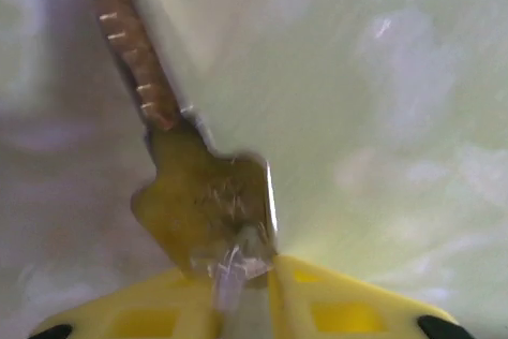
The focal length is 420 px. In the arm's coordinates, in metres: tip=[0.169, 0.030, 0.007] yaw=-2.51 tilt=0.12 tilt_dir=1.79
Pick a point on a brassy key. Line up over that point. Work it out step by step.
Brassy key: at (199, 196)
Going straight down, the gripper lands at: (243, 275)
Offset right in the image ≈ -0.008 m
Offset up in the image ≈ 0.025 m
Image right, in the arm's axes = (cos(yaw), sin(yaw)) = (cos(-2.51), sin(-2.51)) = (-0.807, -0.590)
Image up, in the arm's axes = (-sin(yaw), cos(yaw)) = (0.590, -0.807)
Move = offset right × image right + offset up × image up = -0.008 × (-0.807, -0.590) + 0.025 × (0.590, -0.807) = (0.021, -0.015) m
Goal = tip + move = (0.169, 0.030) + (0.021, -0.015) = (0.190, 0.015) m
Distance to move = √(0.021² + (-0.015)²) = 0.026 m
Already lined up (within 0.02 m)? 0.026 ≥ 0.02, so no
